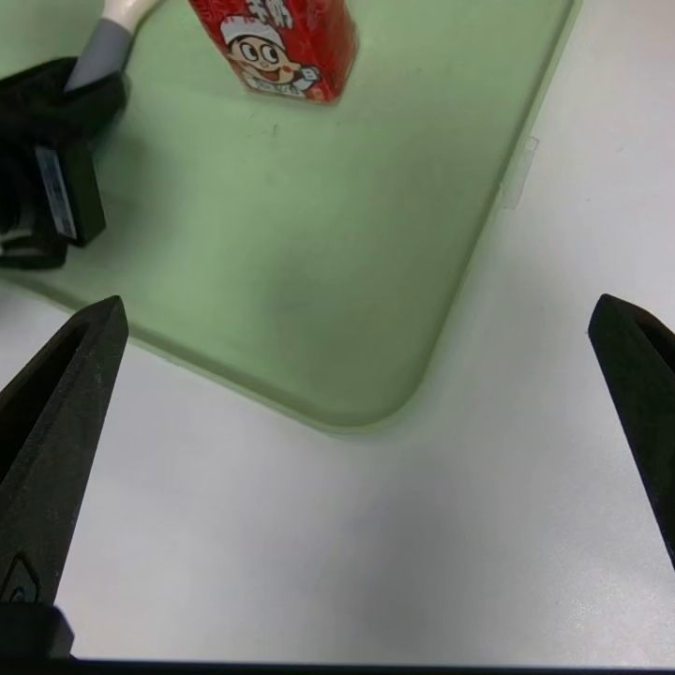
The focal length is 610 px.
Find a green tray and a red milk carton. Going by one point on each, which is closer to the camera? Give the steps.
Green tray: at (301, 209), depth ≈ 27.3 cm
Red milk carton: at (284, 38), depth ≈ 23.5 cm
Compare the depths: 23.5 < 27.3
Answer: red milk carton
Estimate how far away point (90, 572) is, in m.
0.281
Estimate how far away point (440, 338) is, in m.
0.247
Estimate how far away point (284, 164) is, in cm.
27.9
